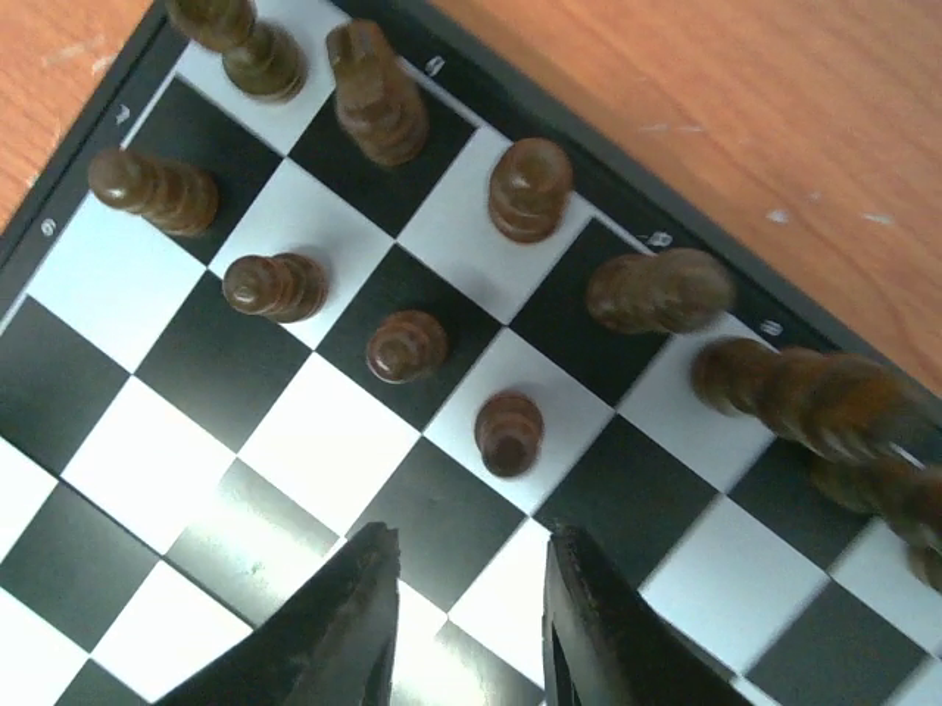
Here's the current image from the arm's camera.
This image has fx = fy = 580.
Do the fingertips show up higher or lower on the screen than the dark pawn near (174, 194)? Lower
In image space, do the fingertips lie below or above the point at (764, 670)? Above
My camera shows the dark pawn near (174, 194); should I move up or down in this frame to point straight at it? Up
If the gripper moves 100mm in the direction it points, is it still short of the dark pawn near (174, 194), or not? No
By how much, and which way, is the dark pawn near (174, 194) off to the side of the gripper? Left 63mm
